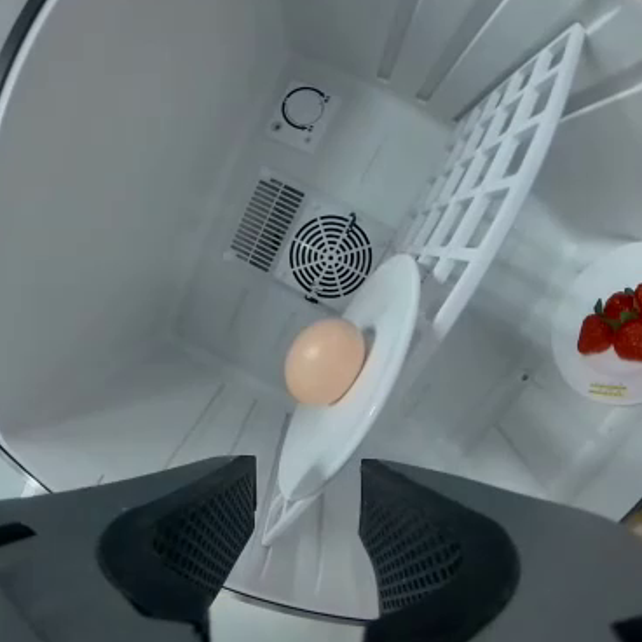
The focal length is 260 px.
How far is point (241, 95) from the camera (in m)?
0.17
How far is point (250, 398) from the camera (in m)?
0.29
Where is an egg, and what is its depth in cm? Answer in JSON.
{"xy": [323, 360], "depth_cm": 13.2}
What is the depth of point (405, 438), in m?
0.31
